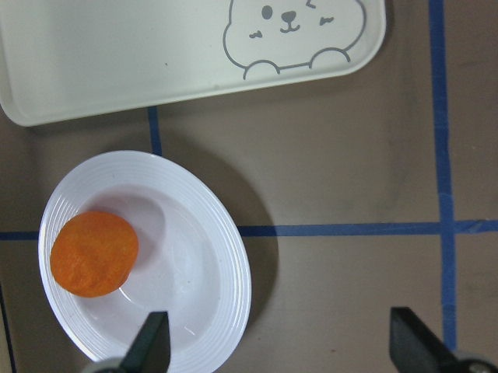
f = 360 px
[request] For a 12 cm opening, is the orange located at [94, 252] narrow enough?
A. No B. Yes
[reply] B.
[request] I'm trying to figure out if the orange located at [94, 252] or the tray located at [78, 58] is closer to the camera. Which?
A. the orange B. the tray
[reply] A.
